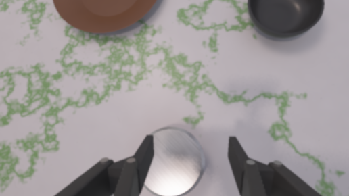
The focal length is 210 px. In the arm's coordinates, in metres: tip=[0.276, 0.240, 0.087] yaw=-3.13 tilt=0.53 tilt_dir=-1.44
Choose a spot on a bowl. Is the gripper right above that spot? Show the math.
Bowl: at (284, 4)
Going straight down, the gripper lands at: (196, 149)
Gap right in the image ≈ 0.131 m
Gap up in the image ≈ 0.218 m
Image right, in the arm's axes = (cos(yaw), sin(yaw)) = (cos(-3.13), sin(-3.13)) = (-1.000, -0.012)
Image up, in the arm's axes = (-sin(yaw), cos(yaw)) = (0.012, -1.000)
Move = gap right · image right + gap up · image up = 0.131 · (-1.000, -0.012) + 0.218 · (0.012, -1.000) = (-0.128, -0.220) m
New position = tip + move = (0.276, 0.240) + (-0.128, -0.220) = (0.148, 0.020) m
Distance to move = √((-0.128)² + (-0.220)²) = 0.255 m
Lined up (within 0.02 m)? 0.255 ≥ 0.02, so no
